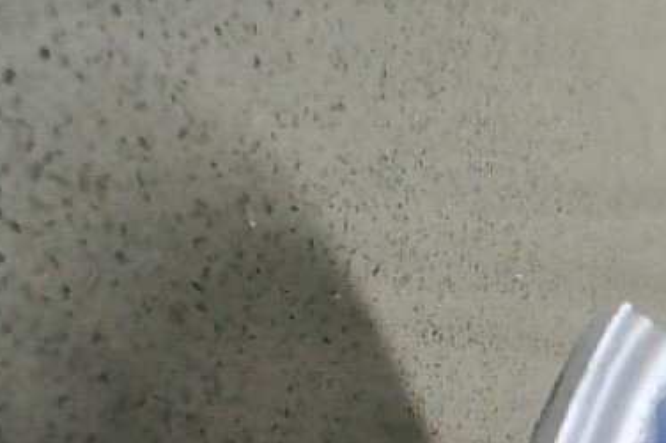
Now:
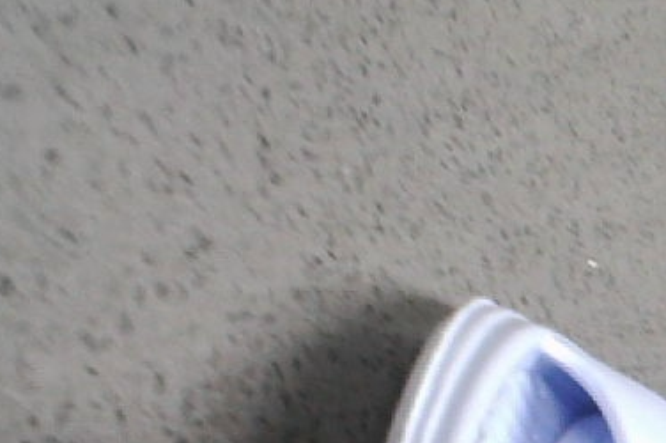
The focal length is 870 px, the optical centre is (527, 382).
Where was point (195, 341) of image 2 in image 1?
[319, 161]
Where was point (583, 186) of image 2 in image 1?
[528, 224]
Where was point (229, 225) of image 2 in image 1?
[354, 108]
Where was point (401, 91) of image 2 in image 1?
[454, 93]
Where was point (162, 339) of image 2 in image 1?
[306, 147]
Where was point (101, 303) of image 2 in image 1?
[289, 107]
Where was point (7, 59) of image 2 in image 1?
out of view
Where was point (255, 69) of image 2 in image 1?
[393, 31]
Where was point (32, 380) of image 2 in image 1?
[250, 125]
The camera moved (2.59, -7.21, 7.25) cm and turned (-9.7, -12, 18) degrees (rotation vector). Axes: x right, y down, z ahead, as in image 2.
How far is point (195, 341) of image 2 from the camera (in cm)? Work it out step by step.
In image 1: (319, 161)
Lens distortion: small
Without the rotation = (319, 161) rotated by (9.7, 12, -18) degrees = (415, 59)
Parallax in y = 59 - 341 = -282 px
Pixels from centre = 59 - 382 = -323 px
Depth = (focal length * move down - pixels from centre * move ahead) / parallax = (870 * (-7.21) - (-323) * 7.25) / (-282) = (-6272.7 - (-2341.75)) / (-282) = -3930.95 / (-282) = 13.9 cm
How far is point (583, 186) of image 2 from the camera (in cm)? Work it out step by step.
In image 1: (528, 224)
Lens distortion: small
Without the rotation = (528, 224) rotated by (9.7, 12, -18) degrees = (638, 42)
Parallax in y = 42 - 186 = -144 px
Pixels from centre = 42 - 382 = -340 px
Depth = (focal length * move down - pixels from centre * move ahead) / parallax = (870 * (-7.21) - (-340) * 7.25) / (-144) = (-6272.7 - (-2465)) / (-144) = -3807.7 / (-144) = 26.4 cm
